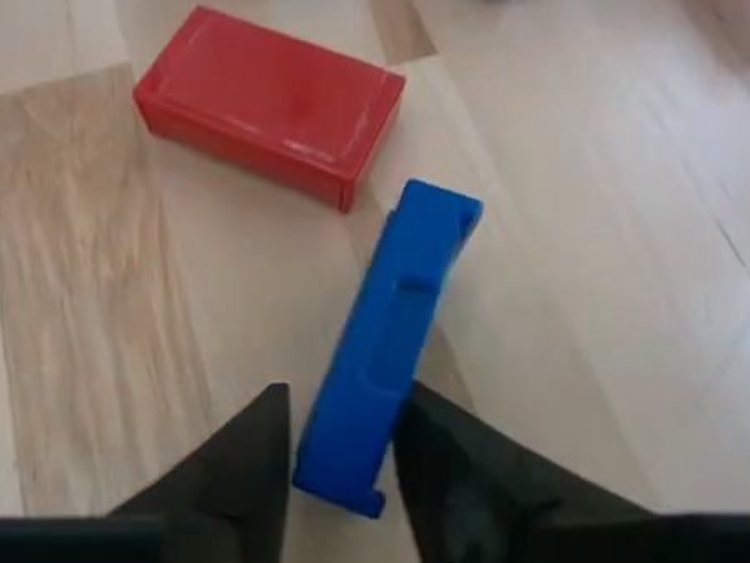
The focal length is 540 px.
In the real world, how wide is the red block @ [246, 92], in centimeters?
3.6cm
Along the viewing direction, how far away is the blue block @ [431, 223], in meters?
0.101m
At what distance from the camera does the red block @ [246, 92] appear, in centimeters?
13.5cm
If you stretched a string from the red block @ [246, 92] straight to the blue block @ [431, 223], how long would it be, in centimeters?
6.4cm
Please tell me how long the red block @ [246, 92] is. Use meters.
0.062m
